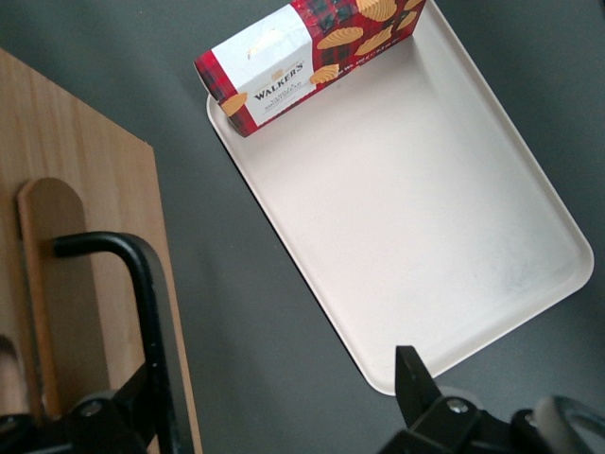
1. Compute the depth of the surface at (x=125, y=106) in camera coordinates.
40.0 cm
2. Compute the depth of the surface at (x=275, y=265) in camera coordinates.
39.1 cm
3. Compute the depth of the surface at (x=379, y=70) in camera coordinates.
39.1 cm
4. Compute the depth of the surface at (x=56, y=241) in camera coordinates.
13.1 cm
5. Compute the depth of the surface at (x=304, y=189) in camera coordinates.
39.0 cm
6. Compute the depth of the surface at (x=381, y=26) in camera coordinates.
32.9 cm
